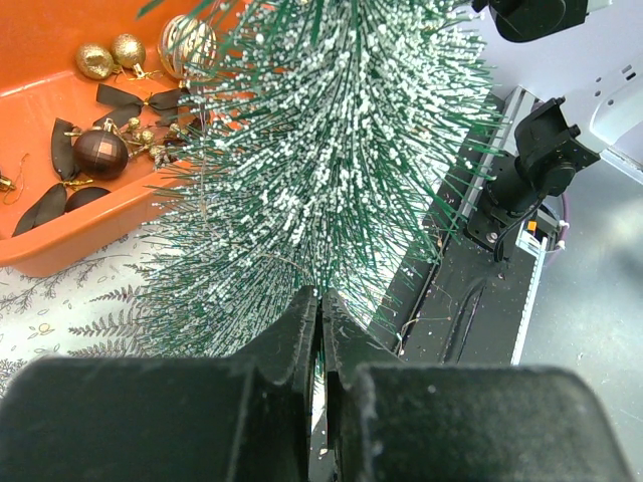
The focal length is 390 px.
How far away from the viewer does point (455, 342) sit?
0.434 metres

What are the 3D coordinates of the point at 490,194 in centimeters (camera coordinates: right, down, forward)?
(23.2, -7.0, 54.0)

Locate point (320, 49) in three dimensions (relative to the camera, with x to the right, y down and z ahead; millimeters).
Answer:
(-1, -54, 108)

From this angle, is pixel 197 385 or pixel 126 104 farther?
pixel 126 104

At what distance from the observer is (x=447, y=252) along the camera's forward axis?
1.620ft

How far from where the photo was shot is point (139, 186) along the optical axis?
29.5cm

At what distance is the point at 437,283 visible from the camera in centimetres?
46.7

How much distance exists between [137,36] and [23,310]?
349 millimetres

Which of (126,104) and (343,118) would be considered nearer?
(343,118)

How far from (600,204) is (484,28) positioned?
368mm

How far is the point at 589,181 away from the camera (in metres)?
0.656

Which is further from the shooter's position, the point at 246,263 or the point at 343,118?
the point at 246,263

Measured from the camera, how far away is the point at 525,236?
0.549m

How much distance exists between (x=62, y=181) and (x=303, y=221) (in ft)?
1.159

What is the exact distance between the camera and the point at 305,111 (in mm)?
115

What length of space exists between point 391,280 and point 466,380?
41.9 centimetres

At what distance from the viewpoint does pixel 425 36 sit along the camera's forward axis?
10.9 centimetres

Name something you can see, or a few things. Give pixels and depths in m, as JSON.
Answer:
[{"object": "orange tray", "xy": [59, 241], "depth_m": 0.264}]
